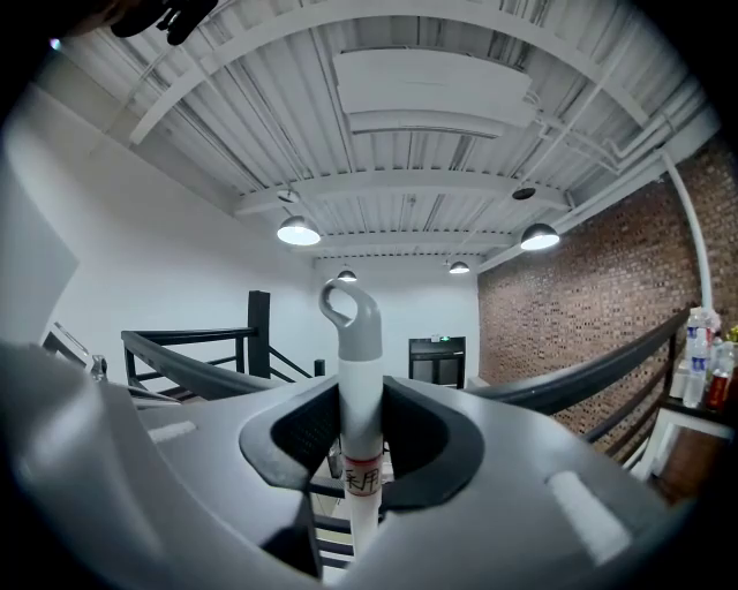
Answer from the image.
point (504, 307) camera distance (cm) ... 392.5
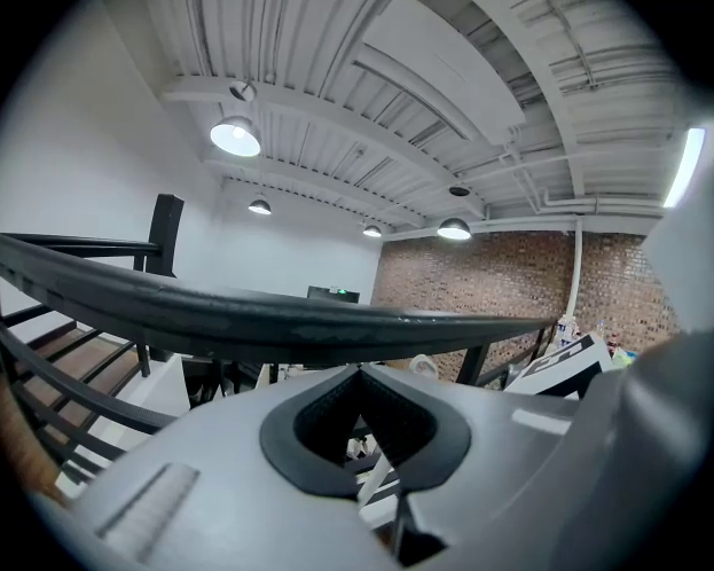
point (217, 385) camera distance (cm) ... 218.1
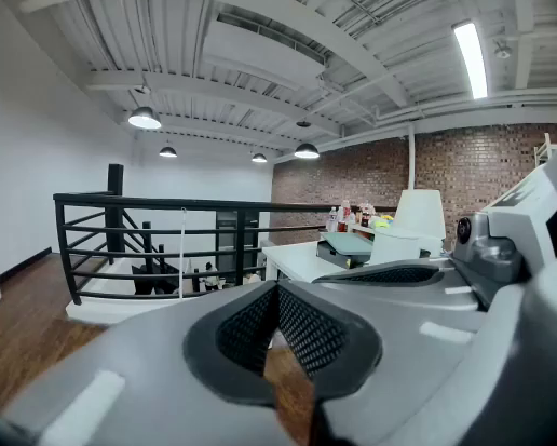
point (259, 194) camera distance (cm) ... 692.1
